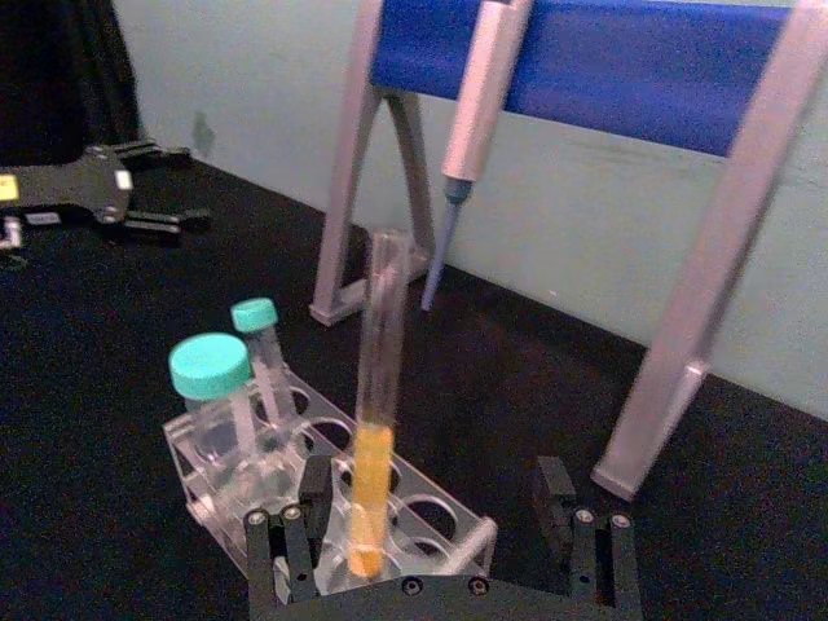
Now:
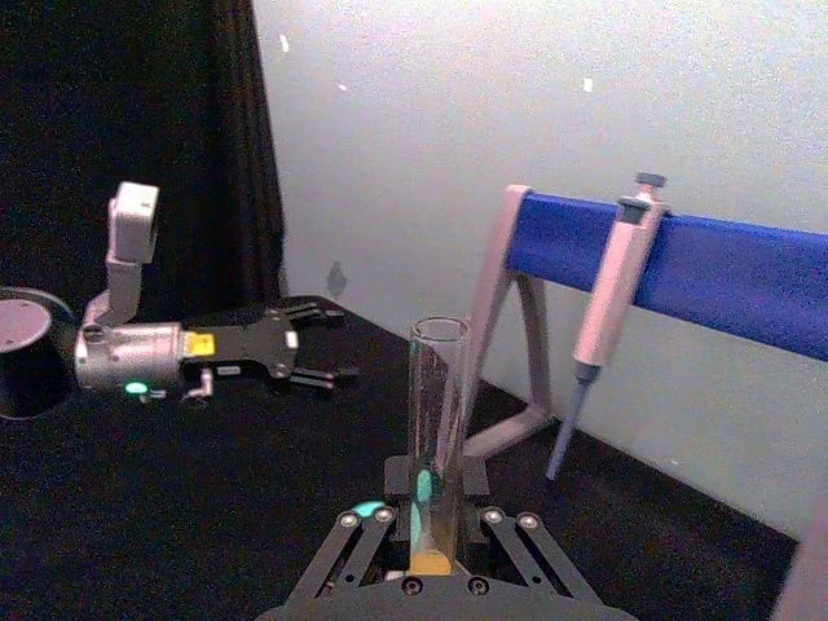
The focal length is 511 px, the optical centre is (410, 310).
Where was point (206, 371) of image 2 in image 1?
[10, 220]
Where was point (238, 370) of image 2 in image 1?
[56, 218]
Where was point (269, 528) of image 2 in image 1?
[120, 391]
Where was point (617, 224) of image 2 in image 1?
[486, 4]
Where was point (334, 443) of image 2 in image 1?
[199, 301]
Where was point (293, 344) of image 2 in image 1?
[125, 185]
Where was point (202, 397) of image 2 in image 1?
[10, 251]
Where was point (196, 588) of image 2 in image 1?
[29, 459]
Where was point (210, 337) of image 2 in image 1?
[11, 178]
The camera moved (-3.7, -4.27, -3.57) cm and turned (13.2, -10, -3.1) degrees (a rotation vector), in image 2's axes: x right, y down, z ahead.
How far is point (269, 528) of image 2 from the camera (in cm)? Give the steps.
Match in image 1: (120, 391)
Lens distortion: small
Corrected for the turn = (120, 391) rotated by (-13.2, 10, 3.1) degrees = (209, 493)
Parallax in x = 209 - 269 = -60 px
Pixels from centre = 209 - 410 = -201 px
Depth = (focal length * move right - pixels from centre * move ahead) / parallax = (511 * (-3.7) - (-201) * (-3.57)) / (-60) = (-1890.7 - 717.57) / (-60) = -2608.27 / (-60) = 43.5 cm
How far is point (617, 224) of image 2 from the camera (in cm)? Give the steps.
Match in image 1: (486, 4)
Lens distortion: small
Corrected for the turn = (486, 4) rotated by (-13.2, 10, 3.1) degrees = (581, 144)
Parallax in y = 144 - 224 = -80 px
Pixels from centre = 144 - 310 = -166 px
Depth = (focal length * move down - pixels from centre * move ahead) / parallax = (511 * (-4.27) - (-166) * (-3.57)) / (-80) = (-2181.97 - 592.62) / (-80) = -2774.59 / (-80) = 34.7 cm
